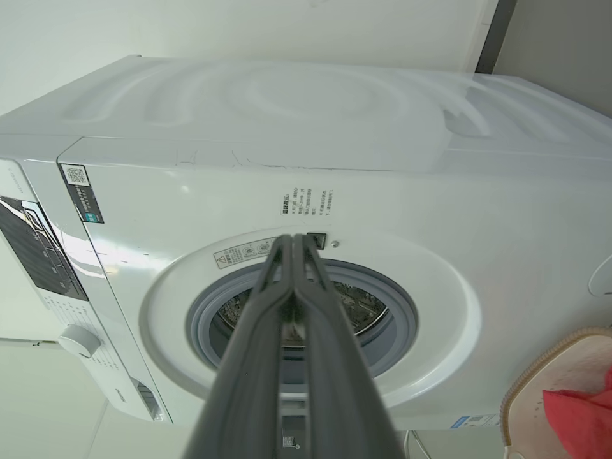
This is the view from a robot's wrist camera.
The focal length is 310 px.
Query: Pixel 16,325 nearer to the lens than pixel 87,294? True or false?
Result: false
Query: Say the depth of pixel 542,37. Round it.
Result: Roughly 64 cm from the viewpoint.
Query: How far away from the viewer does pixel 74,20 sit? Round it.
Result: Depth: 66 cm.
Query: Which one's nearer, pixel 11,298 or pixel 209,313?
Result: The closer one is pixel 209,313.
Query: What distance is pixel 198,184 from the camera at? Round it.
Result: Depth: 28 cm.
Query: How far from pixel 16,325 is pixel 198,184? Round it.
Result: Estimated: 165 cm.
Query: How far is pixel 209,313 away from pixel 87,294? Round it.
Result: ~15 cm
